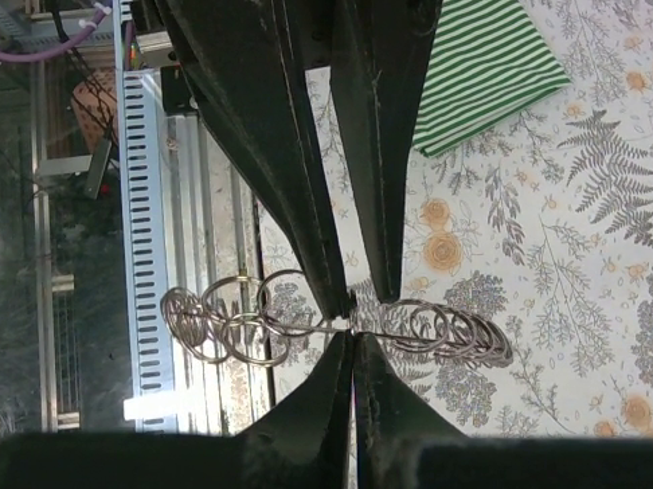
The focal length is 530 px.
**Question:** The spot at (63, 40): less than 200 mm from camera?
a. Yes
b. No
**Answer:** b

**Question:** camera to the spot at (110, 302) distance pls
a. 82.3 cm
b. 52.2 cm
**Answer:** b

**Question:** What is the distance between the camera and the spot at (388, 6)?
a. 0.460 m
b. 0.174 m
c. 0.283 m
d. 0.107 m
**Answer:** d

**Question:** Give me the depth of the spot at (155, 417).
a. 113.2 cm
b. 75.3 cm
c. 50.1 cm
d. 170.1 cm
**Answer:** c

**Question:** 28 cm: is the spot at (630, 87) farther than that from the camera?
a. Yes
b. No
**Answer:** a

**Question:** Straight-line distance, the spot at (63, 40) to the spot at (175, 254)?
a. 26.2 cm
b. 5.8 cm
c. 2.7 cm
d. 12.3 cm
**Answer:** a

